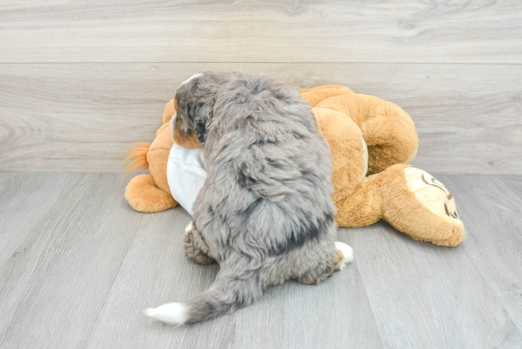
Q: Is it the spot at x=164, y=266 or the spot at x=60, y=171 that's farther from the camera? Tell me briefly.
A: The spot at x=60, y=171, I'd say.
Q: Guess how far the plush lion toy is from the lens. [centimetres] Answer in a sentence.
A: It's 63.2 centimetres away.
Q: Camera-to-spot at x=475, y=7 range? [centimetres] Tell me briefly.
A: 68.6 centimetres from the camera.
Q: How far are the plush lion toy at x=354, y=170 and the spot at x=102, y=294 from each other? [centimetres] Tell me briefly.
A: About 35.8 centimetres.
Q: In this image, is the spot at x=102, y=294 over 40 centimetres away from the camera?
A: Yes
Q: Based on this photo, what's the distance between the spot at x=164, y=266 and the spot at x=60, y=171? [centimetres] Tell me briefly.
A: Approximately 36.3 centimetres.
